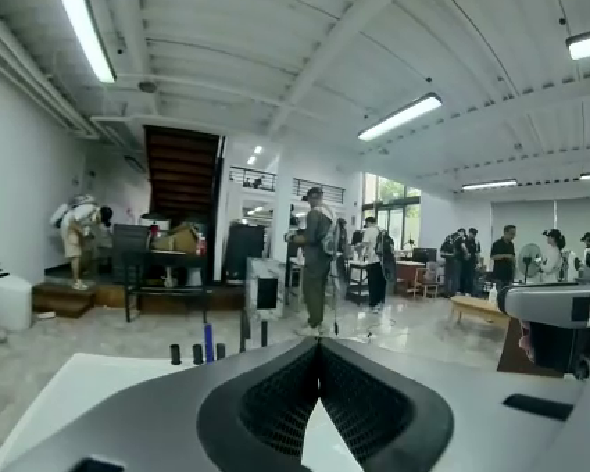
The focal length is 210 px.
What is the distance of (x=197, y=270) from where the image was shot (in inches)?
122.17

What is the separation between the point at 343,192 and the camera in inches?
180.34

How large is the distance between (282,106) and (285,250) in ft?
6.876

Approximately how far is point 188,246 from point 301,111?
93.02 inches

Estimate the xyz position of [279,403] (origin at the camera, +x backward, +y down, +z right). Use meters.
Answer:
(-0.072, 0.067, -0.007)

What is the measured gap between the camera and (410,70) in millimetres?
1656

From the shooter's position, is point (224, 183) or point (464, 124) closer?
point (464, 124)

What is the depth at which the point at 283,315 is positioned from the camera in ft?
9.725

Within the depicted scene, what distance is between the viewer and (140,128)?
291.4 cm

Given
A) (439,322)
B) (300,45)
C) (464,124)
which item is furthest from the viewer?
(439,322)

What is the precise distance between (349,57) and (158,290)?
3522 millimetres

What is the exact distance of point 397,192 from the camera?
474.1 cm

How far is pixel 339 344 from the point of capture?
9.7cm

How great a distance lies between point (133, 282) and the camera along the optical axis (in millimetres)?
2470

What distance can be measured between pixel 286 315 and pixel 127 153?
4679 mm

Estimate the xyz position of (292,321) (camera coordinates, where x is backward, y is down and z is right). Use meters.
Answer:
(-2.777, 1.174, -0.051)

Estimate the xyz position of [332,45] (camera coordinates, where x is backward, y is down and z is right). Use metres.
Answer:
(-1.385, -1.619, 0.279)

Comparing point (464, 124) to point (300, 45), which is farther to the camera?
point (464, 124)

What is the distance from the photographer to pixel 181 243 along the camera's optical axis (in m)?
2.777

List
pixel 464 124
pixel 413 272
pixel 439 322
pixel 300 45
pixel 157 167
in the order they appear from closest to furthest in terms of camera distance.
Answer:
pixel 300 45, pixel 464 124, pixel 439 322, pixel 157 167, pixel 413 272

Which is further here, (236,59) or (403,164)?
(403,164)

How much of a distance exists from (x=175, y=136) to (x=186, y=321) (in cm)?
298.9

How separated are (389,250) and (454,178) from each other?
2720 millimetres
